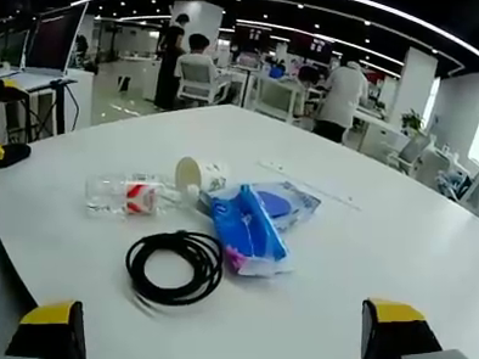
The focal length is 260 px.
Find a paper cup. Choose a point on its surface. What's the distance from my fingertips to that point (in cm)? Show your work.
Where the fingertips would meet: pixel (242, 297), depth ≈ 12.8 cm
Paper cup: pixel (207, 174), depth ≈ 42.7 cm
Ahead = object depth - fingertip depth = 42.7 - 12.8 = 29.9 cm
Right of the fingertips ≈ -3.5 cm
Down from the fingertips ≈ -8.6 cm
Distance = sqrt(ahead^2 + right^2 + down^2) = sqrt(29.9^2 + (-3.5)^2 + (-8.6)^2) = 31.3 cm
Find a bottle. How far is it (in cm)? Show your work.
Position in the image: (112, 192)
Edges: (141, 174), (141, 213)
Apparent size = 213 - 174 = 39 px
True size ≈ 5.8 cm
Distance = focal length * true size / apparent size = 260 * 5.8 / 39 = 38.7 cm
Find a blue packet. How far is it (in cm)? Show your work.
Position in the image: (255, 250)
Edges: (223, 244), (273, 224)
Apparent size = sqrt((273 - 223)^2 + (244 - 224)^2) = 54 px
True size ≈ 7.2 cm
Distance = focal length * true size / apparent size = 260 * 7.2 / 54 = 34.7 cm
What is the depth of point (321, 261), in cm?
36.7
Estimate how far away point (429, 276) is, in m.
0.359
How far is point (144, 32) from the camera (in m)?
4.918
